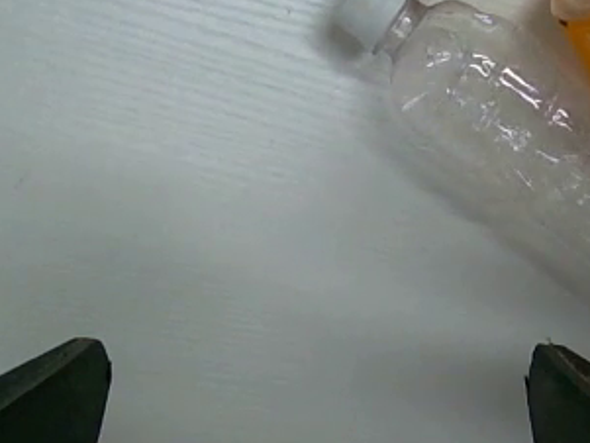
The spot at (x=312, y=304) is at a depth of 35.3 cm.
The real-world distance between the spot at (x=557, y=338) and the spot at (x=312, y=304) is approximately 12.9 cm.
From where the picture was taken, the spot at (x=418, y=183) is about 35.9 cm away.
From the lens, the spot at (x=559, y=75) is about 36.7 cm away.
